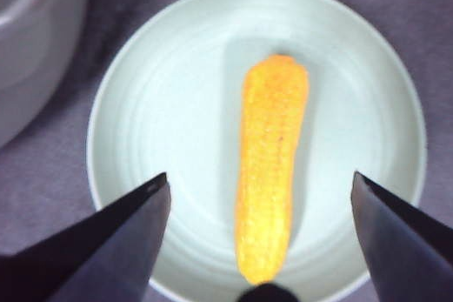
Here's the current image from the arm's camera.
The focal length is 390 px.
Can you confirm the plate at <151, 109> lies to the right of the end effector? no
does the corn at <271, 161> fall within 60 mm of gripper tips no
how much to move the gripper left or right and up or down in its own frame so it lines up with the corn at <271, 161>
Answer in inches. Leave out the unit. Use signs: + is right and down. [0.2, 1.4]
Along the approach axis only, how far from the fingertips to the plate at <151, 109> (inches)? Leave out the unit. 4.8
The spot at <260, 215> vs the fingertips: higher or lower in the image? lower
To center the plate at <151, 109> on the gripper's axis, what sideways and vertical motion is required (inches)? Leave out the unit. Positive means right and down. [-2.8, 0.8]
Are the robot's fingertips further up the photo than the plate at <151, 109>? no
